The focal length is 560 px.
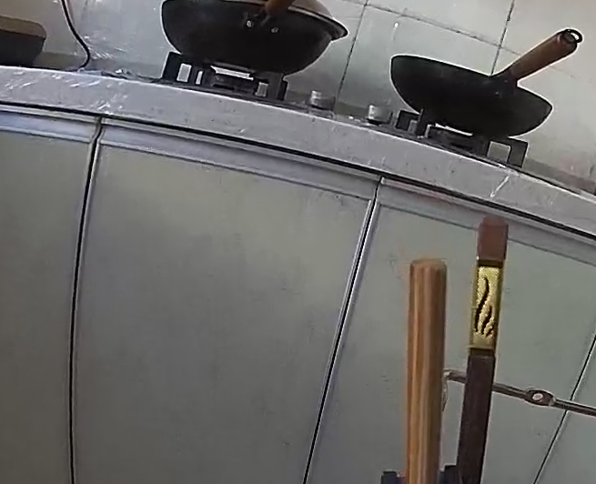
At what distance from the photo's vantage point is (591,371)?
2.567ft

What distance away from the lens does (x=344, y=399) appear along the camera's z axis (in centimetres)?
79.6

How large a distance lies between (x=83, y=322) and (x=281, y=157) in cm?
36.7

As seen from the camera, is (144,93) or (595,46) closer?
(144,93)

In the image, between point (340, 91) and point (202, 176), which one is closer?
point (202, 176)

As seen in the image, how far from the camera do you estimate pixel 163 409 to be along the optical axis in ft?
2.637

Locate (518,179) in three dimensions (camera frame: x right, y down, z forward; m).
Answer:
(0.292, -0.091, 0.714)

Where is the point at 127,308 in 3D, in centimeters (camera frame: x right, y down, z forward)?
(-24.4, 8.6, 76.9)

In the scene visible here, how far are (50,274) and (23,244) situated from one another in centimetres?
6.2

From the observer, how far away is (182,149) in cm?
72.5

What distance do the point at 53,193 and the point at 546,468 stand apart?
0.892m

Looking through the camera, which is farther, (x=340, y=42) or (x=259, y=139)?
(x=340, y=42)

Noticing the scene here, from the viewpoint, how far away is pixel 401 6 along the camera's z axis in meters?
1.201

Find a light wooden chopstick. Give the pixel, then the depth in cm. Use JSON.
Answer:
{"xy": [425, 398], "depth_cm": 11.2}

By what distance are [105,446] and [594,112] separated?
128.9 cm

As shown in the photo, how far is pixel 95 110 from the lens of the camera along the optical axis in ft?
2.316

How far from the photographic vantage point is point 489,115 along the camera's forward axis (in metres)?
0.915

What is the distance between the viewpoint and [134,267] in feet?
2.486
